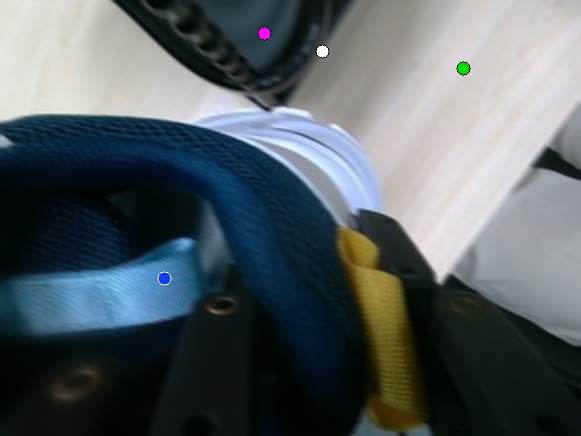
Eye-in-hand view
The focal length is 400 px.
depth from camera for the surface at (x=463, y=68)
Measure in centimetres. 38.6
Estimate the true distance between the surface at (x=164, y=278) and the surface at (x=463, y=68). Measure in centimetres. 38.5
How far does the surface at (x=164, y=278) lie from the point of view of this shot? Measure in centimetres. 10.1
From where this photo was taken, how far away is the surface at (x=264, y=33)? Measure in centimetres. 30.0
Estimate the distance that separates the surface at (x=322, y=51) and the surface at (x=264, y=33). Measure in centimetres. 11.4
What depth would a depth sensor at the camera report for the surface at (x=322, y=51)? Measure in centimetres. 39.8
